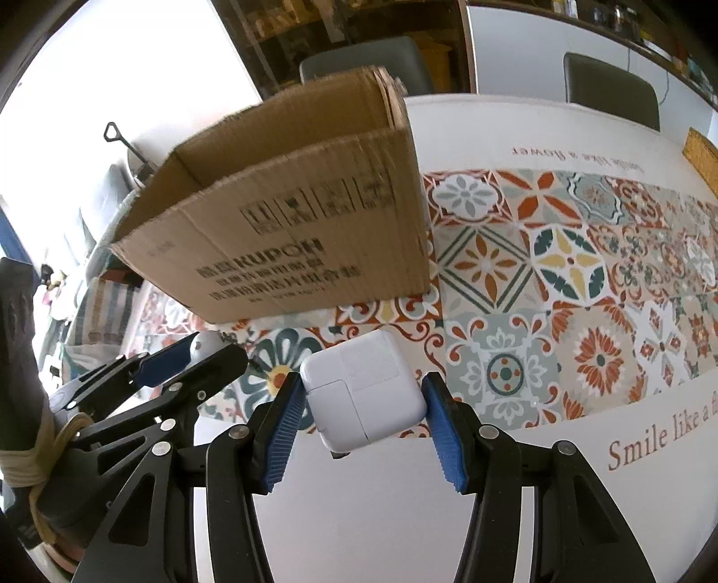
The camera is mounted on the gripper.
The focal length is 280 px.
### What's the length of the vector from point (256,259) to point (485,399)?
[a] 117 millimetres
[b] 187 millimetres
[b] 187 millimetres

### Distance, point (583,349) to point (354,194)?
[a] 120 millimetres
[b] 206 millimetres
[b] 206 millimetres

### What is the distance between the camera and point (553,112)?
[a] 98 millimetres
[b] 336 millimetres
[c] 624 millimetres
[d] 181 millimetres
[b] 336 millimetres

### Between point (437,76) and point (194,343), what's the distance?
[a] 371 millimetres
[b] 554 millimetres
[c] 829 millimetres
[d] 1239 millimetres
[d] 1239 millimetres

